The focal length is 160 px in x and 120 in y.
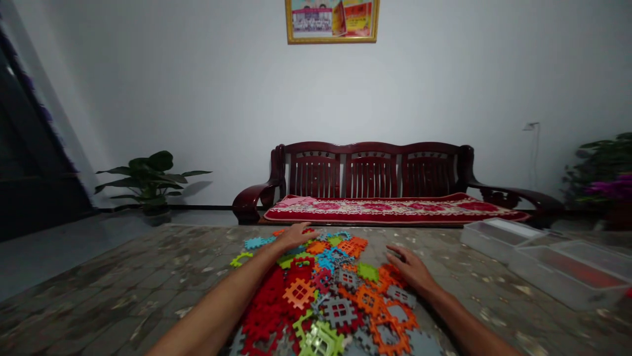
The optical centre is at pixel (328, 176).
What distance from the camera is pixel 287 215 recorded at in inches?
37.11

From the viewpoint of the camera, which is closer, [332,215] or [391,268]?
[391,268]

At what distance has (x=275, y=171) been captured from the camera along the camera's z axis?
1383mm

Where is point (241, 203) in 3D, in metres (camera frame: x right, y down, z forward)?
(-0.487, 0.202, 0.869)

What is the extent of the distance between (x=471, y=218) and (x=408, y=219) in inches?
15.88

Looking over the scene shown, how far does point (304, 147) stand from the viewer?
1.361 meters

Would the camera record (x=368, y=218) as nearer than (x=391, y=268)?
No

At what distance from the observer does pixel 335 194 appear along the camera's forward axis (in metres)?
1.377

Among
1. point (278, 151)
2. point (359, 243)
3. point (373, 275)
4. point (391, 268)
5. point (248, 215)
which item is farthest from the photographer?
point (278, 151)

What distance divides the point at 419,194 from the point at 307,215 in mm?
1083

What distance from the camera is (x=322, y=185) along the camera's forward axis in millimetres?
1371

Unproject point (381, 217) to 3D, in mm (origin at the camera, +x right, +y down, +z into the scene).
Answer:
(313, 324, 907)

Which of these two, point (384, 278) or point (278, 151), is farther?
point (278, 151)

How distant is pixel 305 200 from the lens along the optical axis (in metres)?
1.284

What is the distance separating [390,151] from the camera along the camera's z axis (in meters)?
1.396

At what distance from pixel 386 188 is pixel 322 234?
1.034 metres

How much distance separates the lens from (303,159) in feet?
4.589

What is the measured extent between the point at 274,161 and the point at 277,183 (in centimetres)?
26.5

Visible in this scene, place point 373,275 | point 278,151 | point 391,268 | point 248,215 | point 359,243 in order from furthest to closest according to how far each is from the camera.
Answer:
point 278,151 > point 248,215 > point 359,243 > point 391,268 > point 373,275

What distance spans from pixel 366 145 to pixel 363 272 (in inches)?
48.64

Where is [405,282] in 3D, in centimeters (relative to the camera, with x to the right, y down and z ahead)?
(17.1, 31.2, 34.4)

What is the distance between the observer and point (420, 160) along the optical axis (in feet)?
4.607

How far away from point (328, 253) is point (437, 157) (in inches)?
57.74
